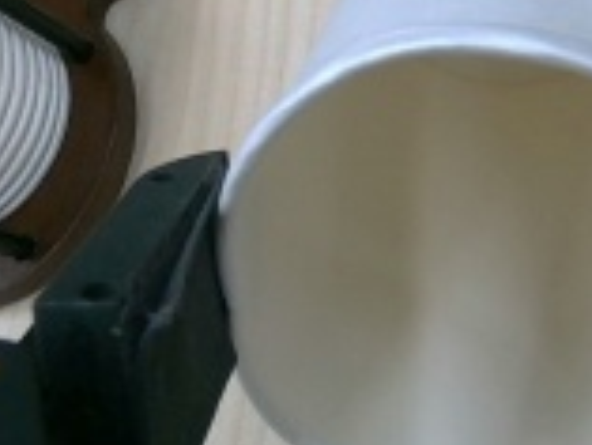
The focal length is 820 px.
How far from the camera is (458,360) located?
0.098 m

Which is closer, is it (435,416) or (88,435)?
(88,435)

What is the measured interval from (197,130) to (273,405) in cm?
17.7

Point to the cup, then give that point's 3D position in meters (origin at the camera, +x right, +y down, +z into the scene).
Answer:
(503, 224), at (0.030, 0.000, 0.117)

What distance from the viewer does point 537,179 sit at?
0.124 meters

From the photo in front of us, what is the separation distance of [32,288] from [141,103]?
0.215 feet

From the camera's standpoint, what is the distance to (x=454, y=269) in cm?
10.8

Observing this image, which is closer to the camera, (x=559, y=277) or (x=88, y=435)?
(x=88, y=435)

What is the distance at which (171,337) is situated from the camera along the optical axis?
0.244 ft

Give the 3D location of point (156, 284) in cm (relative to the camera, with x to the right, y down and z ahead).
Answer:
(-1.2, 0.5, 7.5)

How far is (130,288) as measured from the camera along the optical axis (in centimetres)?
7.1

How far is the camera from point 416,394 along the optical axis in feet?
0.313

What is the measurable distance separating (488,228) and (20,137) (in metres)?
0.170

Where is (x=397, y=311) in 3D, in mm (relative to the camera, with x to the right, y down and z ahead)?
(13, 11, 101)

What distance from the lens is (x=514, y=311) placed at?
0.101 m

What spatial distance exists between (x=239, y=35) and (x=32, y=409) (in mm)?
208

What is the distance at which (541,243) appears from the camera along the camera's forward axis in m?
0.110
